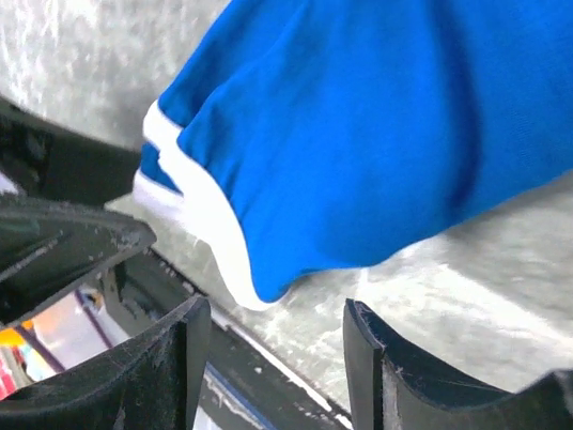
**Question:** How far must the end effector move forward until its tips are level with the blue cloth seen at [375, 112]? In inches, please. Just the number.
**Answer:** 1.5

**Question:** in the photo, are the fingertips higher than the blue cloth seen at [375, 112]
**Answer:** no

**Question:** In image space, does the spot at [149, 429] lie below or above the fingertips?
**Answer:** below

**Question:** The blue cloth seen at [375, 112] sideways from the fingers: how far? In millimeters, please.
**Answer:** right 29

